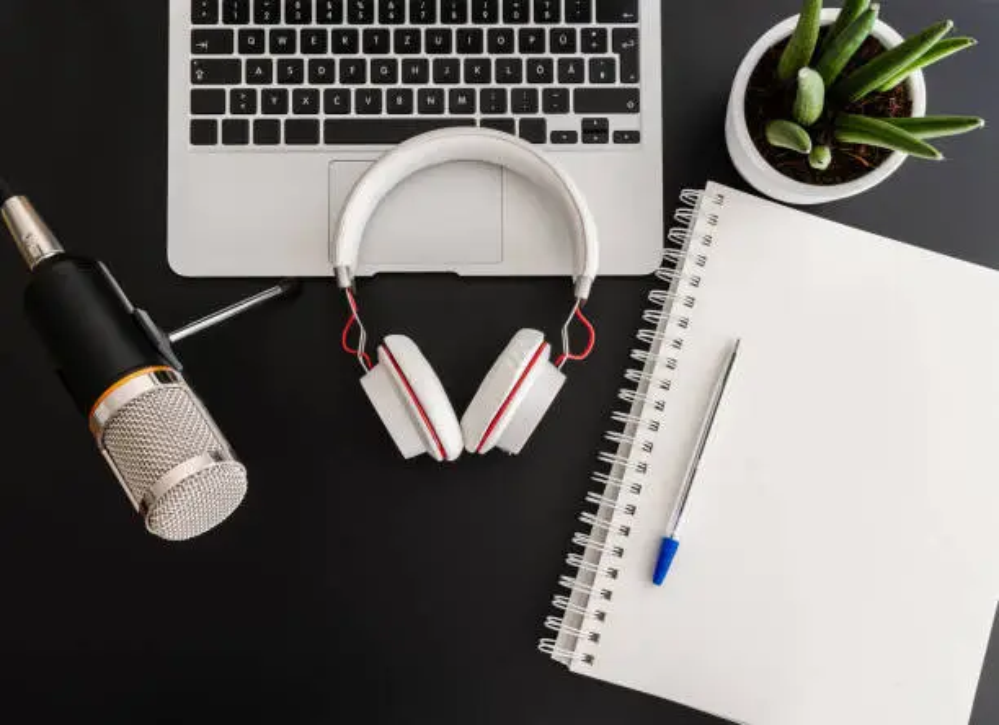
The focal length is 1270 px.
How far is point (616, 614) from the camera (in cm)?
76.1
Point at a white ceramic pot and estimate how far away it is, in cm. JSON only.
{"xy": [756, 159], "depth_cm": 73.5}
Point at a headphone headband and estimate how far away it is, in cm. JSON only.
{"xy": [449, 154], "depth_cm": 75.0}
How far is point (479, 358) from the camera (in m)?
0.784
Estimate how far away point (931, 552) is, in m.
0.764
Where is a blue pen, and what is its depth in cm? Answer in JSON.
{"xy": [692, 474], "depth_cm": 76.2}
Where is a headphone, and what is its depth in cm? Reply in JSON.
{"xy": [528, 350], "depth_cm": 73.5}
